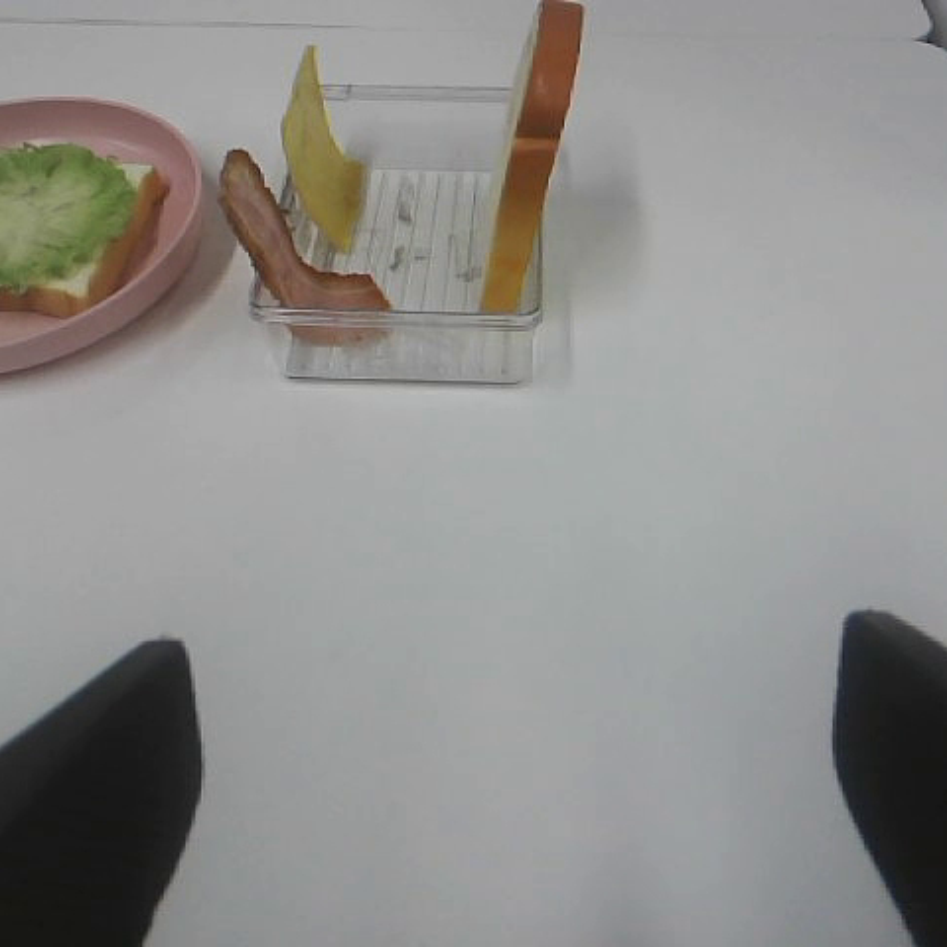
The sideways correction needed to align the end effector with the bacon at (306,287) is 83mm to the left.
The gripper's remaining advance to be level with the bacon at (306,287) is 355mm.
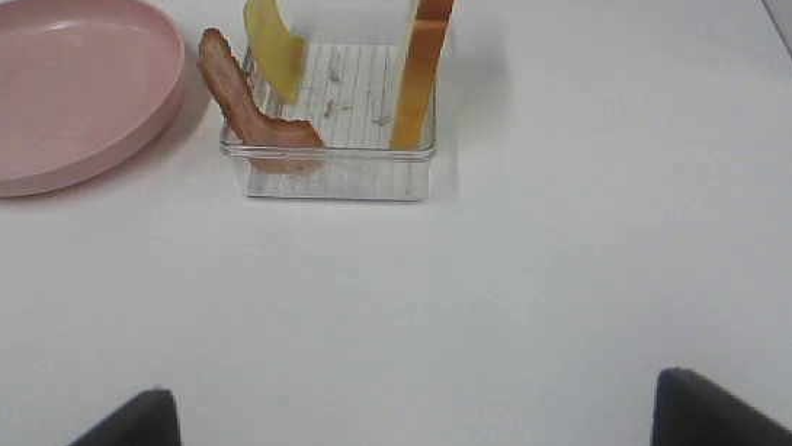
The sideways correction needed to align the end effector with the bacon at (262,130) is 83mm to the left.
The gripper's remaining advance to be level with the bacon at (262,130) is 355mm.
